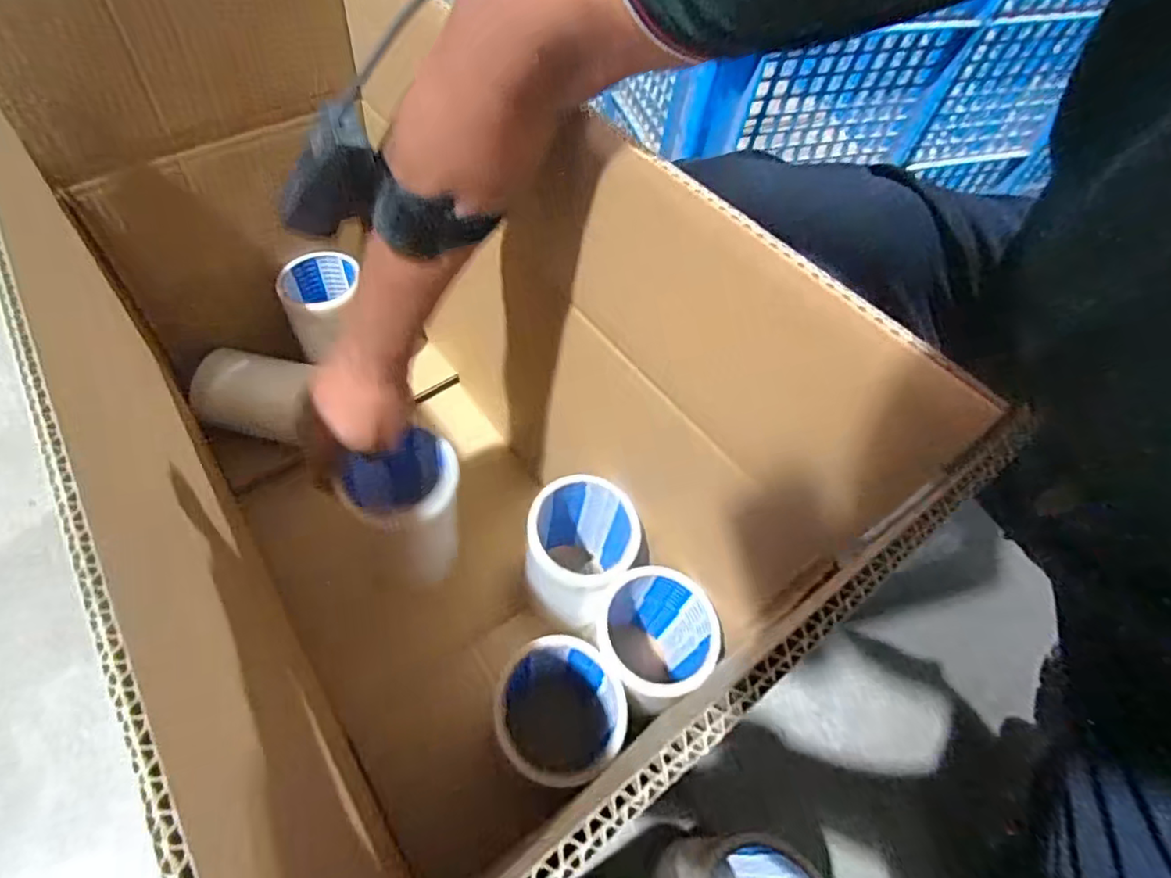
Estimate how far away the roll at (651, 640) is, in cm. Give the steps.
Edges: (627, 572), (697, 689)
Physical span ≈ 11.4 cm
Span in the image = sqrt((697 - 627)^2 + (689 - 572)^2) = 136 px
Focal length ≈ 620 px
Distance = focal length * physical span / span in the image = 620 * 11.4 / 136 = 52.0 cm
